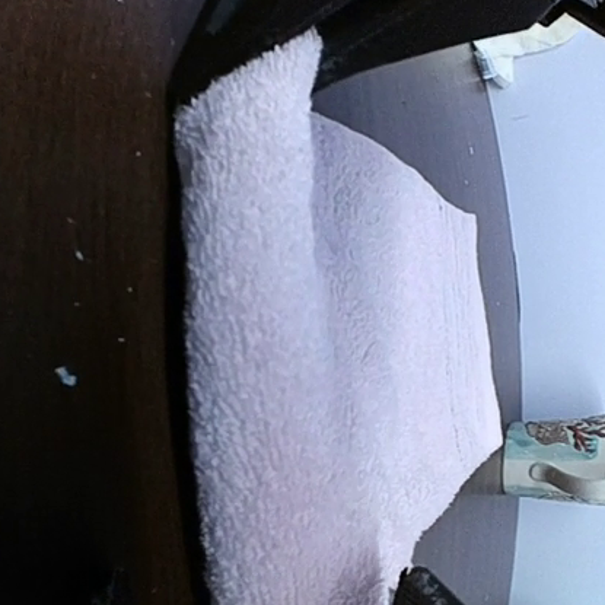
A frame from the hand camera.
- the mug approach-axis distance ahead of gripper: 21.9 cm
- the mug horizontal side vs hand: right
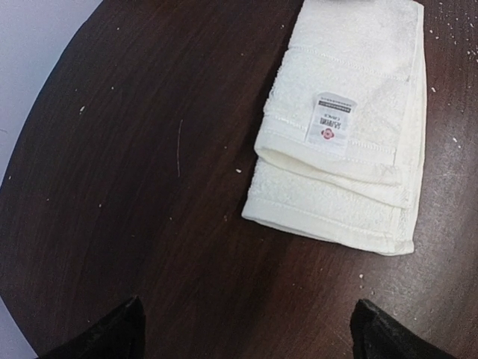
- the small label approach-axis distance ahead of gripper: 11.1 cm
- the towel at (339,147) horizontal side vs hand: right
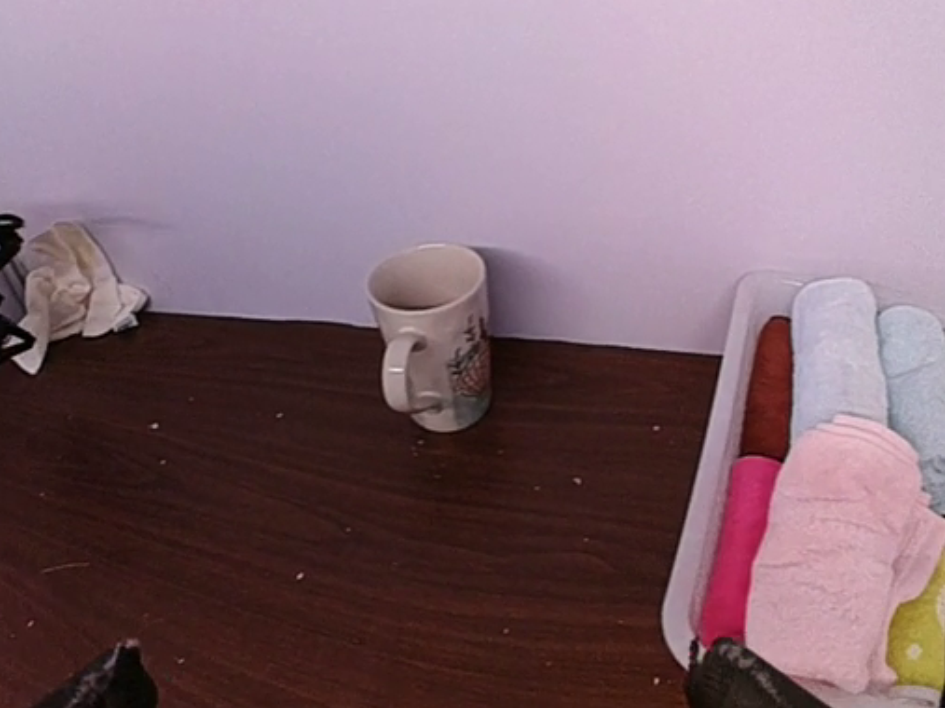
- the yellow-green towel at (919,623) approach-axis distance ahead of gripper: 11.3 cm
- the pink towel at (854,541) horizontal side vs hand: right
